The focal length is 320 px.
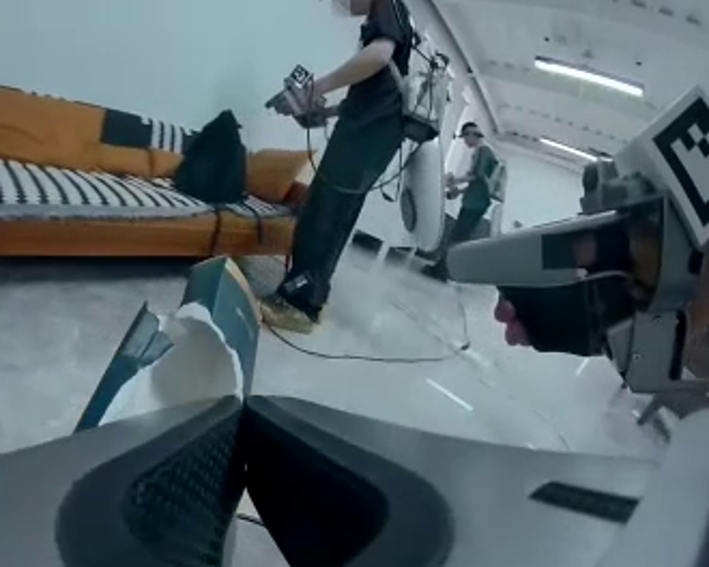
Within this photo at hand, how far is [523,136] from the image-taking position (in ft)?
16.854

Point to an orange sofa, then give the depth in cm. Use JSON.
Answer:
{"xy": [99, 194], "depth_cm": 78.9}

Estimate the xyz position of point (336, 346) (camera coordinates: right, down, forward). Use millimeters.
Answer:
(-72, 273, 1418)

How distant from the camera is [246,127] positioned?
71.82 inches

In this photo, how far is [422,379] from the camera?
1.499 metres

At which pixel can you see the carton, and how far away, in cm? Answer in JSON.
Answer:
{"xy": [200, 327], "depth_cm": 10.9}

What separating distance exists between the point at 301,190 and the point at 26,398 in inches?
59.92

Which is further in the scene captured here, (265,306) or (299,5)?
(299,5)

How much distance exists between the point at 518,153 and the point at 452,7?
276.5cm

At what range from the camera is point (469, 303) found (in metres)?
3.254

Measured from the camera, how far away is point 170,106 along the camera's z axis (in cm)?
134.2

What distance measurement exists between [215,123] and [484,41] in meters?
4.137

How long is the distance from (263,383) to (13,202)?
3.017 feet

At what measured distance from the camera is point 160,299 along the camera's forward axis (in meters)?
1.071

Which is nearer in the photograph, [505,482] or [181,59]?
[505,482]

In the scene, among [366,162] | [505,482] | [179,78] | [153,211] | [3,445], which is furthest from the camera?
[179,78]

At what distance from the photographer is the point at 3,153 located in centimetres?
60.0

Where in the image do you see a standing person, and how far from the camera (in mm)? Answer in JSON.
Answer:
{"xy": [346, 153], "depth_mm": 1161}

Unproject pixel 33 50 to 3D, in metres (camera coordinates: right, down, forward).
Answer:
(-1.228, -0.960, 0.664)

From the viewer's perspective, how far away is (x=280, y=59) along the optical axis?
1780 millimetres
